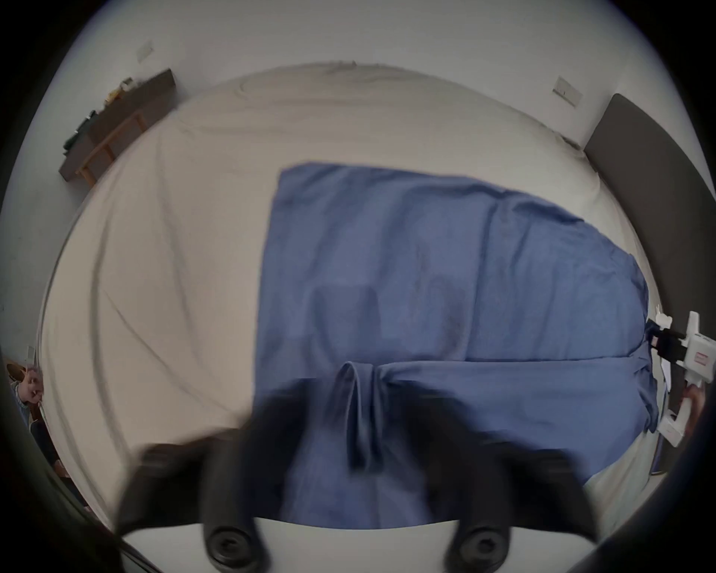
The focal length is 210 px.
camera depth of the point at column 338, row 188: 20.2 centimeters
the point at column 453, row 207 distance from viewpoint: 20.3 centimeters
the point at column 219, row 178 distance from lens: 20.1 centimeters
